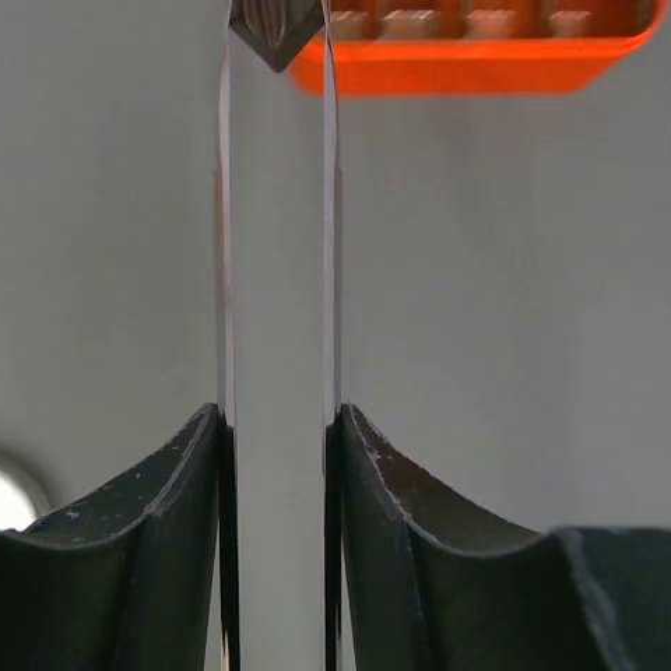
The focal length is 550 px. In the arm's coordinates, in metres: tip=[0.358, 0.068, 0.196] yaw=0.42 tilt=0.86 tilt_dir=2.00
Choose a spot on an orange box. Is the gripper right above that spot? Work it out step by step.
Orange box: at (538, 63)
Where the gripper would land: (287, 369)
Gap right in the image ≈ 0.128 m
Gap up in the image ≈ 0.160 m
Image right, in the arm's axes = (cos(yaw), sin(yaw)) = (cos(0.42), sin(0.42)) = (0.913, 0.408)
Image up, in the arm's axes = (-sin(yaw), cos(yaw)) = (-0.408, 0.913)
Move = gap right · image right + gap up · image up = 0.128 · (0.913, 0.408) + 0.160 · (-0.408, 0.913) = (0.052, 0.198) m
New position = tip + move = (0.358, 0.068) + (0.052, 0.198) = (0.410, 0.266) m
Distance to move = √(0.052² + 0.198²) = 0.205 m
Lined up (within 0.02 m)? 0.205 ≥ 0.02, so no
